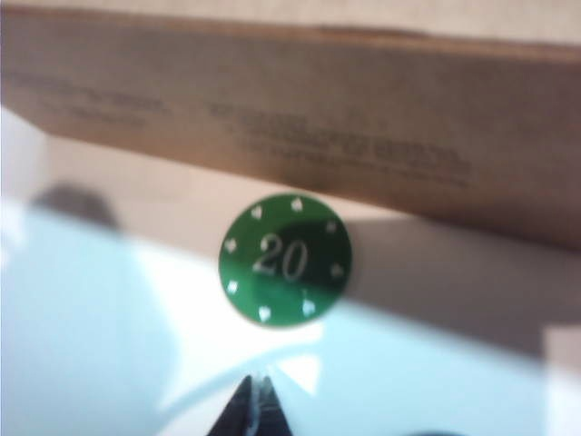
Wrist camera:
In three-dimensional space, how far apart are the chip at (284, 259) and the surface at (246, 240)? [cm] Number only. 1.3
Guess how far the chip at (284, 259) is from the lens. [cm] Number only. 11.5
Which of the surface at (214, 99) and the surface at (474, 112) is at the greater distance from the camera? surface at (214, 99)
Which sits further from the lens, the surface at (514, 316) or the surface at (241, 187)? surface at (241, 187)
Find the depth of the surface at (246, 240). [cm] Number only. 12.1
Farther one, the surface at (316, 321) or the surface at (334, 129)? surface at (316, 321)
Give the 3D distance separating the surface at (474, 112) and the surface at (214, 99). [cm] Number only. 4.9
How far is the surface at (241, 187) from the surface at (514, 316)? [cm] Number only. 8.1
